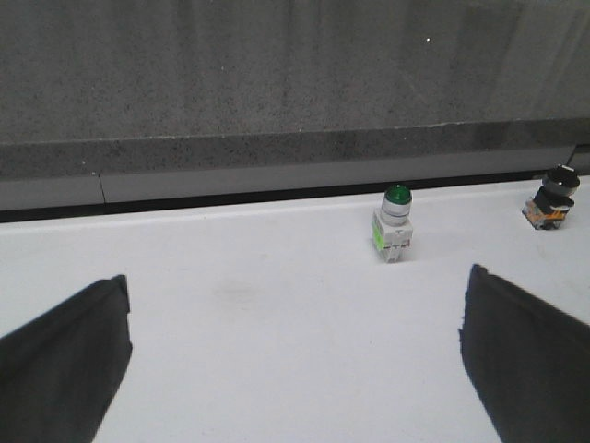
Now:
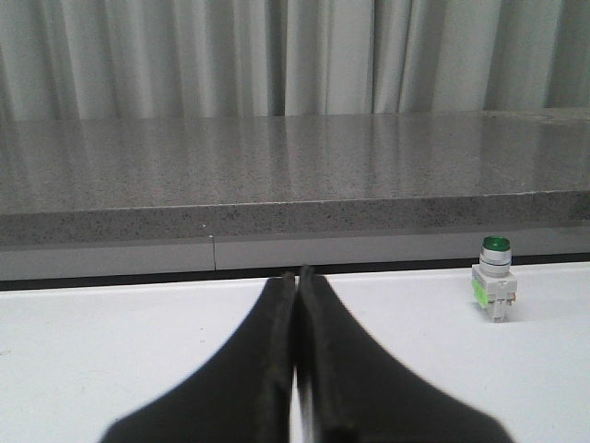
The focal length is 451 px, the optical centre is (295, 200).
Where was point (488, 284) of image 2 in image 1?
[385, 233]
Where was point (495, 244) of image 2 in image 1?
[397, 197]
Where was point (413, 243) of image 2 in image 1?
[321, 171]
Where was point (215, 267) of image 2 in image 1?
[104, 200]
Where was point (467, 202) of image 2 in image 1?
[378, 135]
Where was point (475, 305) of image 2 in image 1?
[373, 242]
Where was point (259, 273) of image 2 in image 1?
[159, 205]
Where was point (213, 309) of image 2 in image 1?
[104, 257]
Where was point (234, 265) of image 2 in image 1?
[127, 197]
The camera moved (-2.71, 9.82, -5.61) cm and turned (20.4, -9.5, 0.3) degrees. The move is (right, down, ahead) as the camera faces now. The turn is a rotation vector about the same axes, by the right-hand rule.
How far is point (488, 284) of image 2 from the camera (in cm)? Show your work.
Same point in image 1: (385, 233)
Lens distortion: small
Corrected for the turn = (385, 233) rotated by (-20.4, 9.5, -0.3) degrees = (481, 413)
Parallax in y = 413 - 284 = 129 px
Pixels from centre = 413 - 200 = 213 px
Depth = (focal length * move down - pixels from centre * move ahead) / parallax = (451 * 9.82 - 213 * (-5.61)) / 129 = (4428.82 - (-1194.93)) / 129 = 5623.75 / 129 = 43.6 cm
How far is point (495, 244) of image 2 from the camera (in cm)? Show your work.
Same point in image 1: (397, 197)
Lens distortion: small
Corrected for the turn = (397, 197) rotated by (-20.4, 9.5, -0.3) degrees = (491, 369)
Parallax in y = 369 - 244 = 125 px
Pixels from centre = 369 - 200 = 169 px
Depth = (focal length * move down - pixels from centre * move ahead) / parallax = (451 * 9.82 - 169 * (-5.61)) / 125 = (4428.82 - (-948.09)) / 125 = 5376.91 / 125 = 43.0 cm
